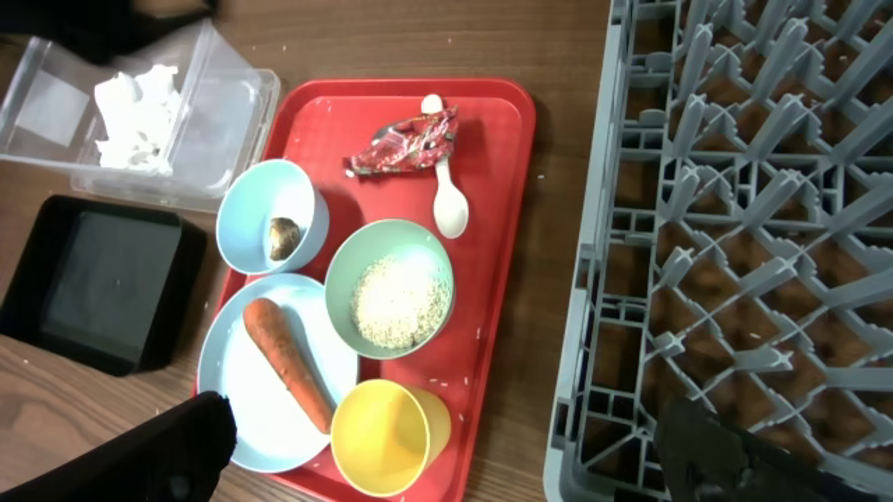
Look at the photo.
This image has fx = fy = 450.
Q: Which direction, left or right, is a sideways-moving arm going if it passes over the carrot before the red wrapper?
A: right
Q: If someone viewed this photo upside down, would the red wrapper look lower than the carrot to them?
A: yes
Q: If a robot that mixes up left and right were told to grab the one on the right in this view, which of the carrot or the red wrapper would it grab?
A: the carrot
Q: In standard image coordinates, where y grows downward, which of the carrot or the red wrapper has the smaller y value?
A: the red wrapper
